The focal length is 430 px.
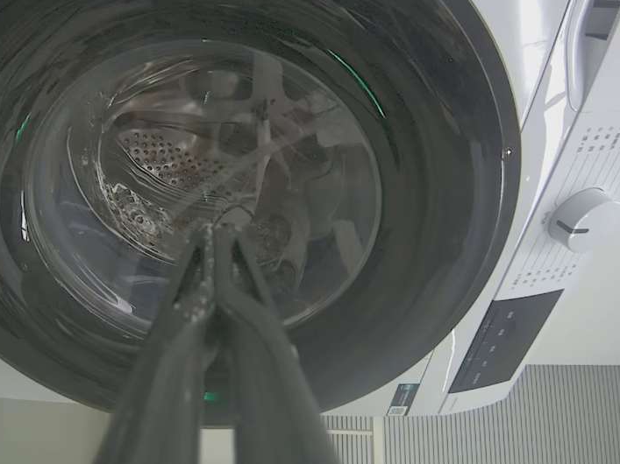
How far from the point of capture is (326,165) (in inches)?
14.85

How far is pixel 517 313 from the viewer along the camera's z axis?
0.501 meters

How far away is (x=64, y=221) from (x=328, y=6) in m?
0.296

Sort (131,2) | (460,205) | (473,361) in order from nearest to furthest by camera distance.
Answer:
(131,2) < (460,205) < (473,361)

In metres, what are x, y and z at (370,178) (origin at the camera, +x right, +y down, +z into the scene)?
(0.047, -0.044, 0.357)

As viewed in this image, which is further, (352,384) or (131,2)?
(352,384)

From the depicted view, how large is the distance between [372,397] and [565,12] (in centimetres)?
43.1

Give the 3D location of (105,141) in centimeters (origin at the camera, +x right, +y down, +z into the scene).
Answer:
(-18.5, -8.4, 36.5)

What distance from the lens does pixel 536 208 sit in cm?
41.2

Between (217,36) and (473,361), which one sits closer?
(217,36)

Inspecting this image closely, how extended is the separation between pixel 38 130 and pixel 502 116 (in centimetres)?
34.1

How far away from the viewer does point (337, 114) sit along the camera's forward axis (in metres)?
0.333

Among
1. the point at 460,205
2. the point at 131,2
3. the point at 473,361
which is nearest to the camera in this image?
the point at 131,2

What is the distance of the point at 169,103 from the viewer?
34.8 centimetres

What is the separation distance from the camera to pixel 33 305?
37.0 centimetres

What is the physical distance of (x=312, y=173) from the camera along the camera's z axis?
387 millimetres

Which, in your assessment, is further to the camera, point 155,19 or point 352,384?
point 352,384

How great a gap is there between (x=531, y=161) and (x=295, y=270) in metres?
0.220

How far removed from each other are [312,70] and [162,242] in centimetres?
23.5

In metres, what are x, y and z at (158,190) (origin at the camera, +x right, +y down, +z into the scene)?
(-0.146, -0.041, 0.398)

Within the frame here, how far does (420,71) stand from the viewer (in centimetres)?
28.9

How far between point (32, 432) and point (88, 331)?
0.824 metres

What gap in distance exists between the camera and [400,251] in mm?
377
